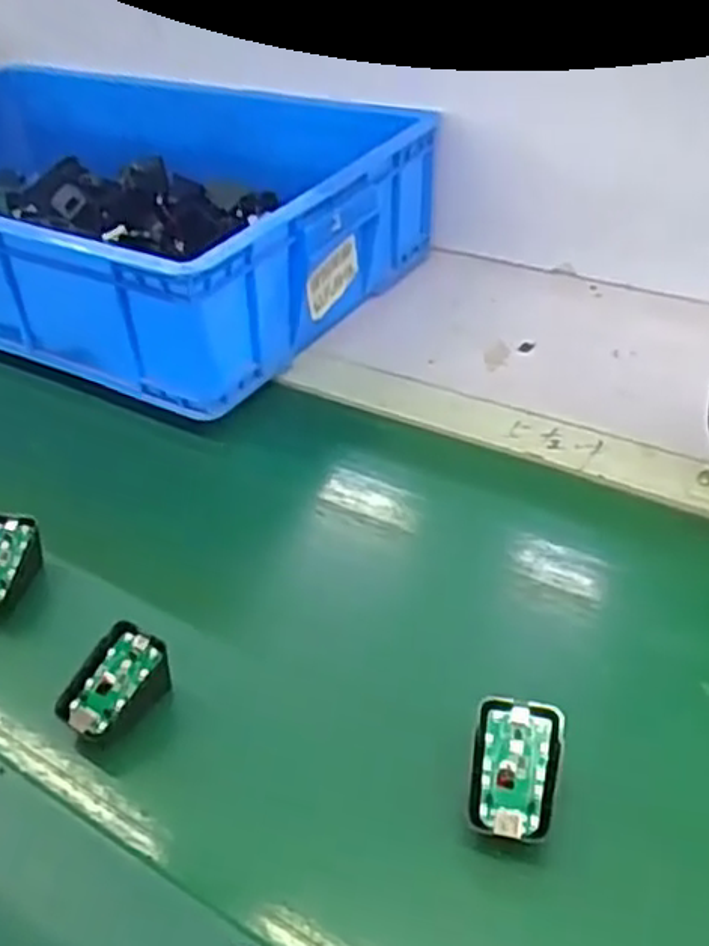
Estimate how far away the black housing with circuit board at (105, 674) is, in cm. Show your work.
Edges: (161, 640), (76, 736)
Actual size ≈ 7.7 cm
Apparent size = √((161 - 76)² + (736 - 640)²) = 128 px
Focal length ≈ 940 px
Distance = focal length × actual size / apparent size = 940 × 7.7 / 128 = 56.5 cm
